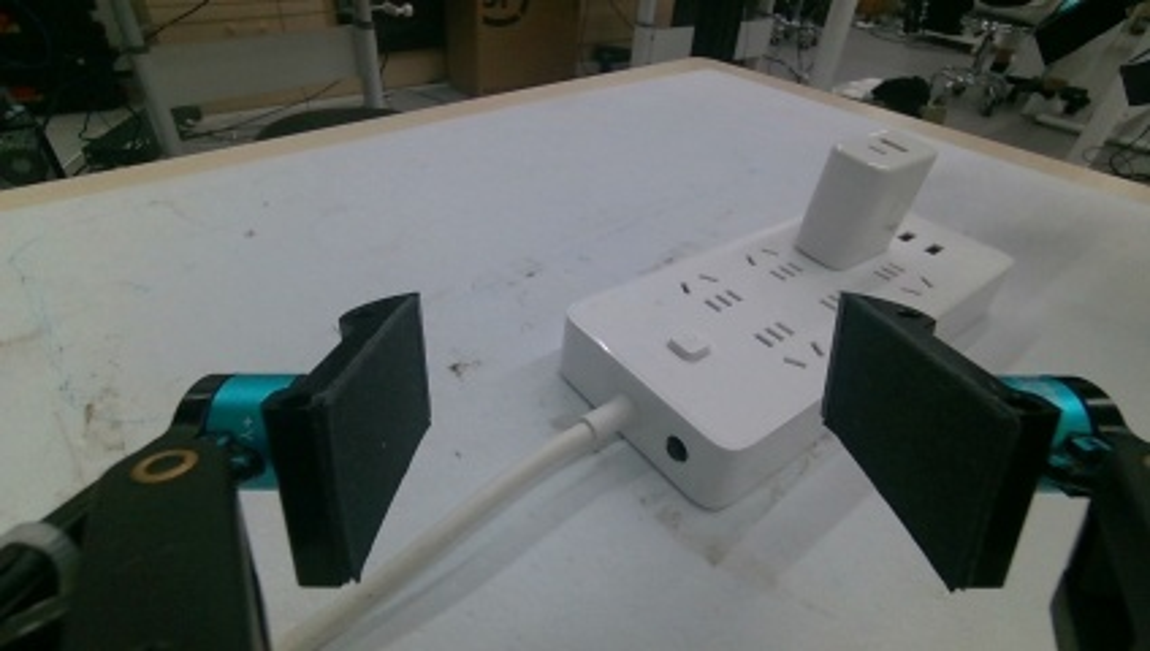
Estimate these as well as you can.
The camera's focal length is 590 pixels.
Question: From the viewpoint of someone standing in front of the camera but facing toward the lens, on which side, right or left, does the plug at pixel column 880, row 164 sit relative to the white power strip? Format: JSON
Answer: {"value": "left"}

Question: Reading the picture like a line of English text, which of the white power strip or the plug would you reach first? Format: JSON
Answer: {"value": "the white power strip"}

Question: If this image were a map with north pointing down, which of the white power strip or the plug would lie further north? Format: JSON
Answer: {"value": "the white power strip"}

